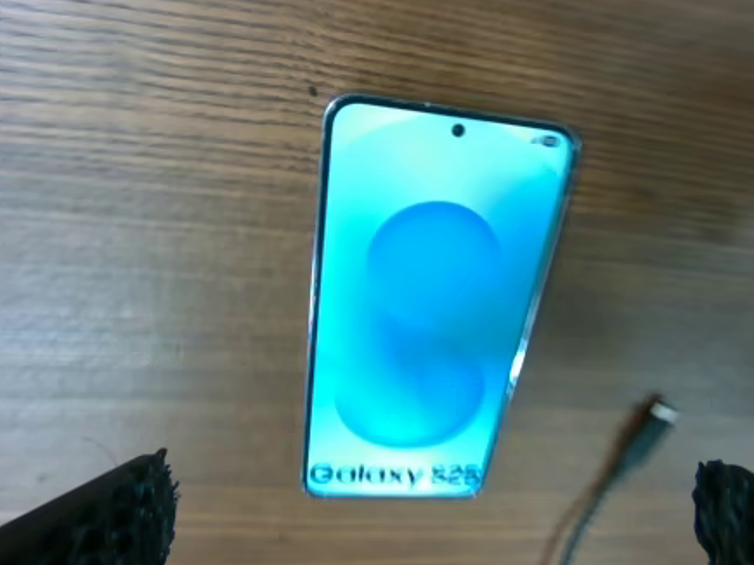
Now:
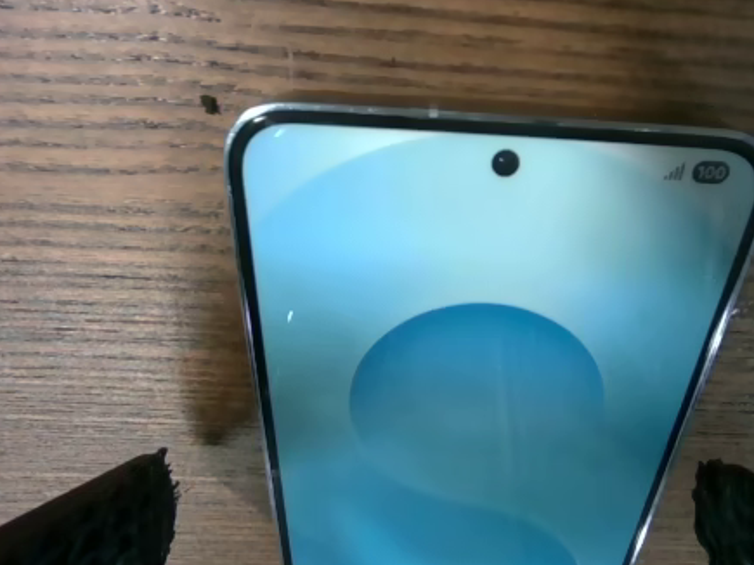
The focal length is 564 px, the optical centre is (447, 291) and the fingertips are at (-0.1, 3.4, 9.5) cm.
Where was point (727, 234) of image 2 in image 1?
[558, 173]
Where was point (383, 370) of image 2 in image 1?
[388, 238]
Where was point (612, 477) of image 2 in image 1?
[498, 306]
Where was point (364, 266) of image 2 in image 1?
[385, 178]
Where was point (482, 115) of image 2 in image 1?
[449, 106]
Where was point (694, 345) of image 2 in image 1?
[544, 226]
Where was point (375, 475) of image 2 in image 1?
[374, 310]
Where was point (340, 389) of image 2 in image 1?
[363, 249]
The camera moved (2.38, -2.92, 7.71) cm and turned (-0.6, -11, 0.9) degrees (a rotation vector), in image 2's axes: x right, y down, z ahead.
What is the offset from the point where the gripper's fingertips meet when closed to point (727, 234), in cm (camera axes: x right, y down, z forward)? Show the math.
Same point in image 1: (558, 173)
Lens distortion: small
With the camera's turn undone = (558, 173) rotated by (0.6, 11, -0.9) degrees = (675, 157)
Disparity in y = 157 - 234 = -77 px
Pixels from centre = 157 - 291 = -134 px
Depth = (focal length * move down - pixels from centre * move ahead) / disparity = (564 * (-2.92) - (-134) * 7.71) / (-77) = (-1646.88 - (-1033.14)) / (-77) = -613.74 / (-77) = 8.0 cm
Right of the camera = (x - centre x) * depth / focal length = (727 - 447) * 8.0 / 564 = 4.0 cm
Down from the camera = (y - centre y) * depth / focal length = (234 - 291) * 8.0 / 564 = -0.8 cm
From the fingertips = (right, down, depth) - fingertips = (4.0, -0.8, 8.0) - (-0.1, 3.4, 9.5) = (4.1, -4.2, -1.5) cm
Is that point where the fingertips would close? no
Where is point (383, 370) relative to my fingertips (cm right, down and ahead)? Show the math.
Same point in image 1: (388, 238)
Lens distortion: small
With the camera's turn undone = (388, 238) rotated by (0.6, 11, -0.9) degrees = (496, 232)
Disparity in y = 232 - 370 = -138 px
Pixels from centre = 232 - 291 = -59 px
Depth = (focal length * move down - pixels from centre * move ahead) / disparity = (564 * (-2.92) - (-59) * 7.71) / (-138) = (-1646.88 - (-454.89)) / (-138) = -1191.99 / (-138) = 8.6 cm
Right of the camera = (x - centre x) * depth / focal length = (383 - 447) * 8.6 / 564 = -1.0 cm
Down from the camera = (y - centre y) * depth / focal length = (370 - 291) * 8.6 / 564 = 1.2 cm
From the fingertips = (right, down, depth) - fingertips = (-1.0, 1.2, 8.6) - (-0.1, 3.4, 9.5) = (-0.9, -2.2, -0.9) cm
Is that point where the fingertips would close? no
